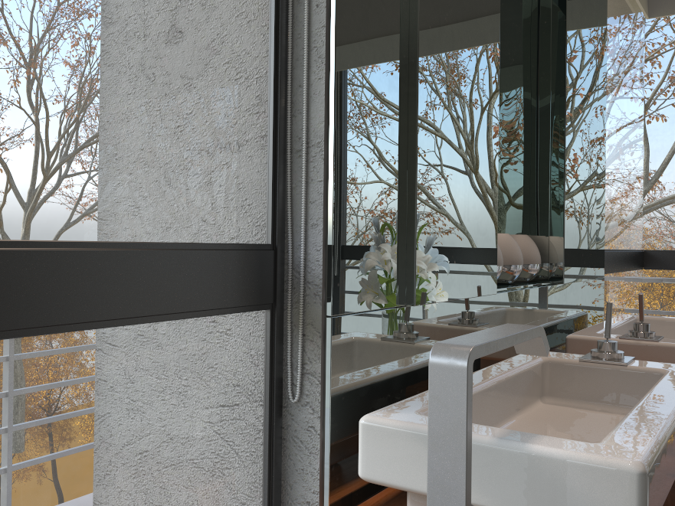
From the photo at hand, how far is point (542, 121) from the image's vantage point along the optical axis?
1959 millimetres

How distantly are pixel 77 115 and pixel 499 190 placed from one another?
1861 centimetres

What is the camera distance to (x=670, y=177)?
5337 mm

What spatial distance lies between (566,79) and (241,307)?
139 cm

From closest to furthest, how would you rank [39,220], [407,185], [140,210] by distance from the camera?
[407,185], [39,220], [140,210]

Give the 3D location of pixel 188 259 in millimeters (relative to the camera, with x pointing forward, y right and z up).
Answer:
(828, -183, -8)

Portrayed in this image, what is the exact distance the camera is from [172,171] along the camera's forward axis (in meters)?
5.27

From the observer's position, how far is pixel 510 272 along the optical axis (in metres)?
1.72

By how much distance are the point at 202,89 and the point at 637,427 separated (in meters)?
4.70

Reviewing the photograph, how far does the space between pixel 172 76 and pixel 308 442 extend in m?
4.50

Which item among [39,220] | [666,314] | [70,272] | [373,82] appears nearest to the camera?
[70,272]

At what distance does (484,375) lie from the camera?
121cm

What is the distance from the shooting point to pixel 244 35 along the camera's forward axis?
511 centimetres

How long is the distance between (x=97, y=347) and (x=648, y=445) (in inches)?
189

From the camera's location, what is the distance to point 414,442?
0.86 metres

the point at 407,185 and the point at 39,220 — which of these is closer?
the point at 407,185

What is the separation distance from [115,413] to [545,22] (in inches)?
168

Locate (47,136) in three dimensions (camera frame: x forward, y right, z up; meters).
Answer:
(19.11, -8.29, 3.32)

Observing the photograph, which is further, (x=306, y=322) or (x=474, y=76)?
(x=474, y=76)

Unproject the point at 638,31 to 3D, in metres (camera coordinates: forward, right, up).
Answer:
(4.50, 1.98, 1.46)

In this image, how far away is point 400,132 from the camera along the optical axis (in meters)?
1.12

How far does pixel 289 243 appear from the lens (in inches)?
38.5

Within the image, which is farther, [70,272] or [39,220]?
[39,220]
